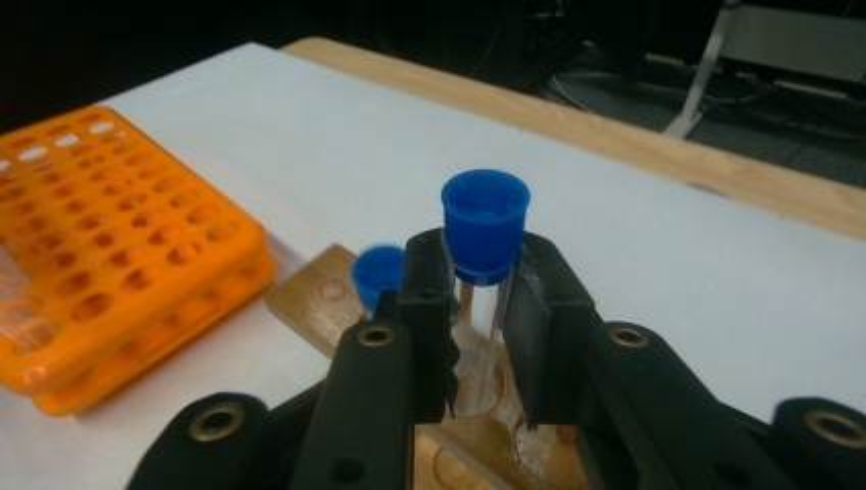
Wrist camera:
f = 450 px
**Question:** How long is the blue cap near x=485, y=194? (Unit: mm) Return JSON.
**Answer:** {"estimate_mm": 19}

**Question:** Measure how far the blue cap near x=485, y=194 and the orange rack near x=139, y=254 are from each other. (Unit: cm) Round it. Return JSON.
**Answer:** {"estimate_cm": 23}

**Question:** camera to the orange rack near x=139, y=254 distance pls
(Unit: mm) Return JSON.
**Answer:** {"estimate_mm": 229}

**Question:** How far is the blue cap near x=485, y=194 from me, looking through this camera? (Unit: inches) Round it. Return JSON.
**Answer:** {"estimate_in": 3}

